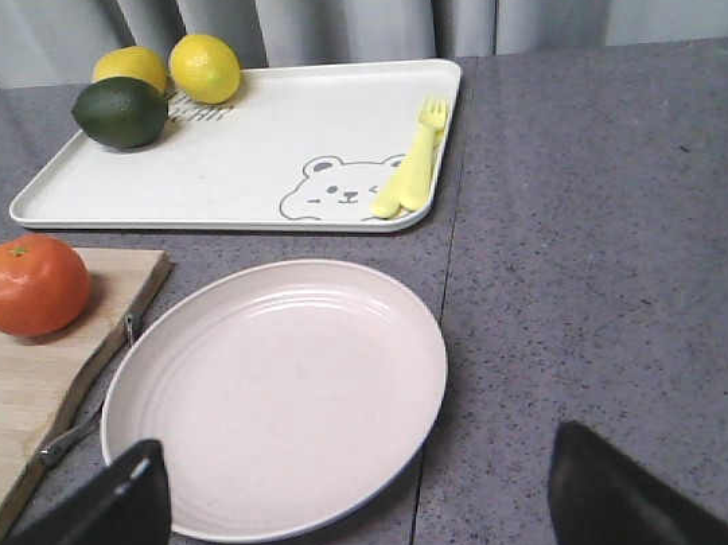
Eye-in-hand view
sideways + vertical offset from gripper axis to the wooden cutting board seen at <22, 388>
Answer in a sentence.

The in-plane displacement from the gripper axis to the wooden cutting board seen at <22, 388> amounts to 0.213 meters left and 0.129 meters down.

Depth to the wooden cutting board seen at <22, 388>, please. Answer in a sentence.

The wooden cutting board seen at <22, 388> is at a depth of 0.420 meters.

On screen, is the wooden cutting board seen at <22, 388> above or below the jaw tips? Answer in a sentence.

The wooden cutting board seen at <22, 388> appears above the jaw tips in the camera image.

